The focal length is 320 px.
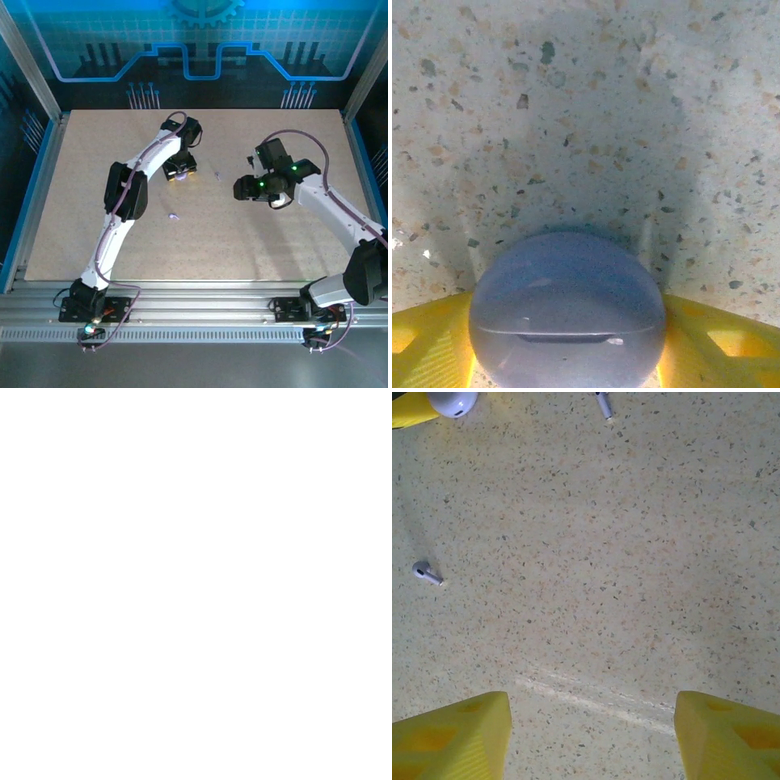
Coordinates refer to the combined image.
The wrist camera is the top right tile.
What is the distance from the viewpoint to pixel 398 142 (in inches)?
2.87

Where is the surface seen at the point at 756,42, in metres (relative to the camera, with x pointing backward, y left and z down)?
(-0.070, -0.037, -0.033)

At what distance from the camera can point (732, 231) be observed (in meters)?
0.086

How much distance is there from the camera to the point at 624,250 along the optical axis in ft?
0.256

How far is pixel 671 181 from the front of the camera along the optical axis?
8.0 cm

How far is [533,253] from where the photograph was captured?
70mm

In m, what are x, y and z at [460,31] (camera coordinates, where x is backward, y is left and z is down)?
(-0.065, 0.027, -0.035)

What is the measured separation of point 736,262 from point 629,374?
0.042m

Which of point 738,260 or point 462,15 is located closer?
point 462,15

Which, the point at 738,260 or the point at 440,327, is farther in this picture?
the point at 738,260

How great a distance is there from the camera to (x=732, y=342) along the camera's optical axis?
68 mm

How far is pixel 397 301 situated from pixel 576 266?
6.1 centimetres

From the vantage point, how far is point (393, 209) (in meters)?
0.079

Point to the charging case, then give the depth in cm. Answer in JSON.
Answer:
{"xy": [567, 311], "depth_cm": 6.7}

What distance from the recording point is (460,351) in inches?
2.94

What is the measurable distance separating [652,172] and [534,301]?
0.041m

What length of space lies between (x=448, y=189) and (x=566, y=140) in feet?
0.107
